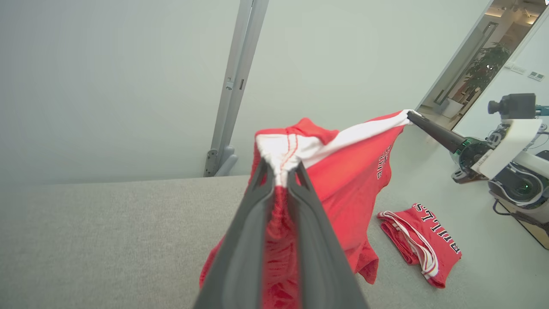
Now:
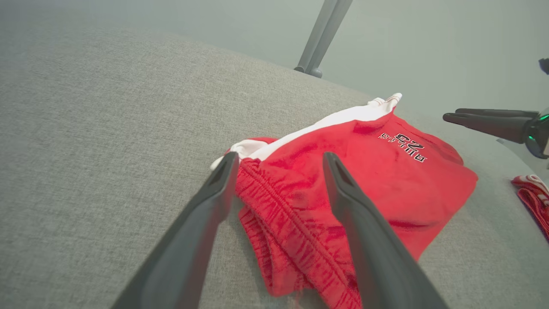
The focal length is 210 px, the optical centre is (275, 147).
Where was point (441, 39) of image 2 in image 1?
[313, 107]
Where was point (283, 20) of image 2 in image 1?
[188, 122]
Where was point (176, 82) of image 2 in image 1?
[110, 262]
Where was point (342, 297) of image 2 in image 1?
out of view
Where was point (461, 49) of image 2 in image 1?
[329, 109]
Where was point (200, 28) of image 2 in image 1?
[107, 144]
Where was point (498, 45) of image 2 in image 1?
[352, 100]
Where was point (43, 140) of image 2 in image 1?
out of view
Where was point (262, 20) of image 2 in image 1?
[168, 126]
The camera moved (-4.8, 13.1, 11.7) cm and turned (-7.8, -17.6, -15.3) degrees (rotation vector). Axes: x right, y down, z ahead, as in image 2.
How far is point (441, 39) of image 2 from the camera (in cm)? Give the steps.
Same point in image 1: (313, 107)
Lens distortion: too large to triangulate
Estimated depth ≈ 59.6 cm
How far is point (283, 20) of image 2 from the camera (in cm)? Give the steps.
Same point in image 1: (188, 122)
Lens distortion: small
Corrected for the turn = (188, 122) rotated by (7.8, 17.6, 15.3) degrees = (268, 82)
Shift in y = 82 - 20 = 62 px
Pixels from centre = 82 - 147 = -65 px
Depth = (focal length × move down - pixels from centre × move ahead) / shift = (210 × 13.1 - (-65) × 11.7) / 62 = (2751 - (-760.5)) / 62 = 3511.5 / 62 = 56.6 cm
